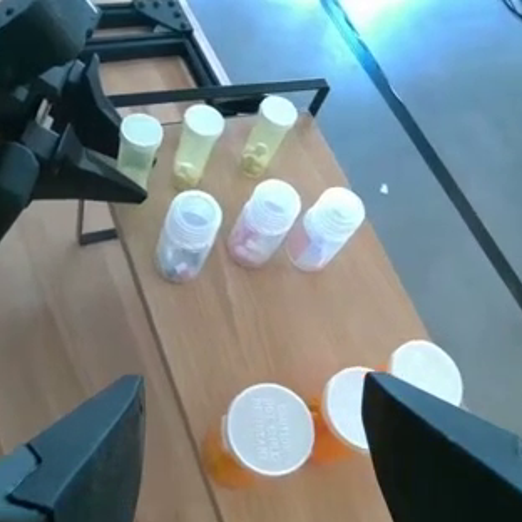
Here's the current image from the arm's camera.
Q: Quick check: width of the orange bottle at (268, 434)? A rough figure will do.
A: 4cm
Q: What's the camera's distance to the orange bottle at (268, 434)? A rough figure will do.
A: 27cm
